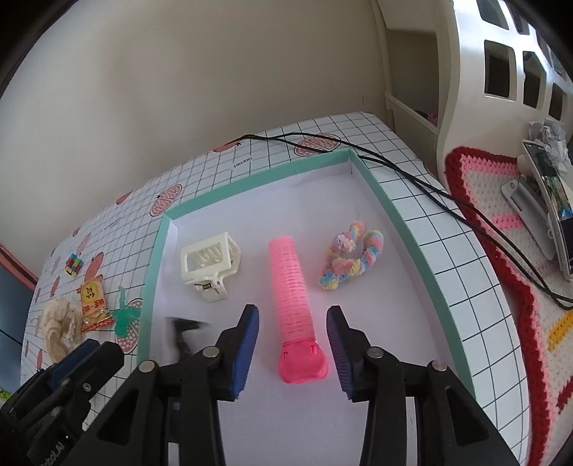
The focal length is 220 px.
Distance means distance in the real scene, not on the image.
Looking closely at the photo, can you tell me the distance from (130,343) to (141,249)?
140 millimetres

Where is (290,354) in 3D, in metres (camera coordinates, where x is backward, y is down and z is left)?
(-0.117, 0.059, 0.000)

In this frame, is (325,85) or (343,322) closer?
(343,322)

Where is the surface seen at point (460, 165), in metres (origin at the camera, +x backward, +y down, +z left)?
(-0.182, -0.099, -0.193)

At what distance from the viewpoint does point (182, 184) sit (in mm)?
332

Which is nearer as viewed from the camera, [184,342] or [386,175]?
[184,342]

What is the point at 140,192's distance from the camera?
0.382 metres

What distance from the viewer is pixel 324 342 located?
14.3 cm

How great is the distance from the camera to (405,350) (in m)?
0.124

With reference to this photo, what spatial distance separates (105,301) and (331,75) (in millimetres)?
568

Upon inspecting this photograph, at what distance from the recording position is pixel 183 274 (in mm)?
177

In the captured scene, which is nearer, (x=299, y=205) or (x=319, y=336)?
(x=319, y=336)

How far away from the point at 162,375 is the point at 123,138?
57.5 cm

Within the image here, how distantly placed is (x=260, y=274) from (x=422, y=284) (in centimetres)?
13.0

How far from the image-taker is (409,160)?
228mm

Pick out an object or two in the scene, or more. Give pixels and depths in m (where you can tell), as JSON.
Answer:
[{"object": "crochet mat", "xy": [501, 215]}, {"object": "black cable", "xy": [412, 179]}, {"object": "tray floor", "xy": [394, 322], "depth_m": 0.137}, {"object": "black clip", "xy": [183, 329], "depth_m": 0.175}, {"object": "pink roller", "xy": [292, 286], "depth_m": 0.145}]

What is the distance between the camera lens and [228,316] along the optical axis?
173 mm

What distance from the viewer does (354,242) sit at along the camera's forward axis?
0.143 metres
